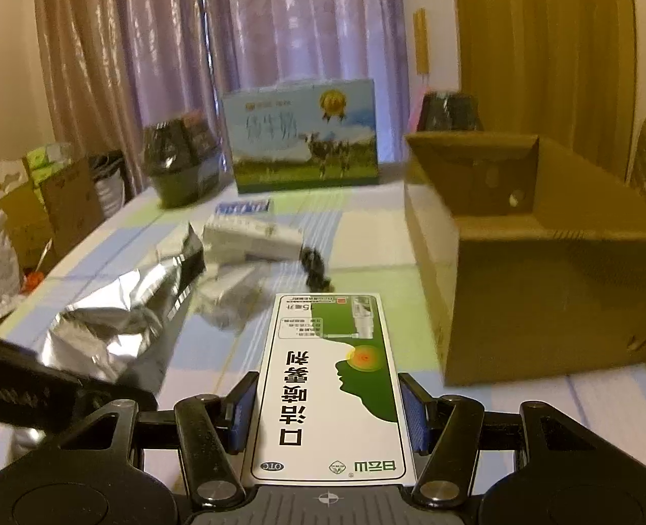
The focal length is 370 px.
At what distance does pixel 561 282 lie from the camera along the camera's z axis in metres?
0.221

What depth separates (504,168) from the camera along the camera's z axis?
1.641 feet

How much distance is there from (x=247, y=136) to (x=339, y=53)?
99.7cm

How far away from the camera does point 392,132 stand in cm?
153.6

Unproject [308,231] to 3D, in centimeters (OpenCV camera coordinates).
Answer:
(-2.1, -4.5, 55.7)

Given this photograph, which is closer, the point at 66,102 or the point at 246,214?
the point at 246,214

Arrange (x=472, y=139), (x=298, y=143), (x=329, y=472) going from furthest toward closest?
(x=298, y=143) → (x=472, y=139) → (x=329, y=472)

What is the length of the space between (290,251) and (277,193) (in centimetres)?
27.3

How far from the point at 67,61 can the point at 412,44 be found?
1.683 metres

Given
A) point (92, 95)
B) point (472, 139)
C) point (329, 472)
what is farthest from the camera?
point (92, 95)

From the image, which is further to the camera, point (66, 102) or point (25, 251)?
point (66, 102)

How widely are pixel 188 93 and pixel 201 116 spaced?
96.1 centimetres

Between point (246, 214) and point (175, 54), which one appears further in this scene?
point (175, 54)

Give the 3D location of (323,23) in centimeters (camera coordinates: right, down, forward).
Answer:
(0.0, -98.9, 135.2)

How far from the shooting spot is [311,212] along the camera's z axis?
617 millimetres

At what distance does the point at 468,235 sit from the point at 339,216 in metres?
0.383

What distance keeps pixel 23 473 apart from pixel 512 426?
105mm

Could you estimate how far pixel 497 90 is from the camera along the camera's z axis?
725 mm

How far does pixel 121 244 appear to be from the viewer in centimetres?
60.0

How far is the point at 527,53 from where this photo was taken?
67.0cm

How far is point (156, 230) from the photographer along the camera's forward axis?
63.0cm

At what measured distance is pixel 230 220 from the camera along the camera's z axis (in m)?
0.479

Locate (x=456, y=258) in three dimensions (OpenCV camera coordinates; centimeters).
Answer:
(8.2, -0.3, 22.4)
